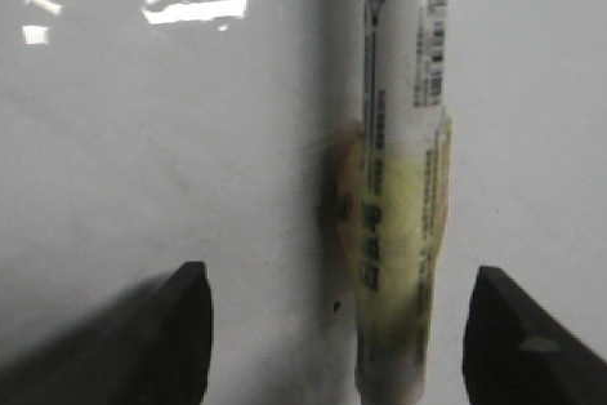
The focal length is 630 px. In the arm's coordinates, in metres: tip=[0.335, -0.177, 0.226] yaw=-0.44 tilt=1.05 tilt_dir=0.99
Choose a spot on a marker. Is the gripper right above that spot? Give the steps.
Marker: at (407, 130)
Spot straight below the gripper: (289, 381)
Offset right in the image ≈ 0.005 m
Offset up in the image ≈ 0.027 m
Image right, in the arm's axes = (cos(yaw), sin(yaw)) = (cos(-0.44), sin(-0.44)) = (0.905, -0.426)
Image up, in the arm's axes = (-sin(yaw), cos(yaw)) = (0.426, 0.905)
Move = offset right × image right + offset up × image up = 0.005 × (0.905, -0.426) + 0.027 × (0.426, 0.905) = (0.016, 0.022) m
Target = tip + move = (0.335, -0.177) + (0.016, 0.022) = (0.351, -0.155) m
Distance to move = √(0.016² + 0.022²) = 0.027 m
Lined up (within 0.02 m)? 0.027 ≥ 0.02, so no
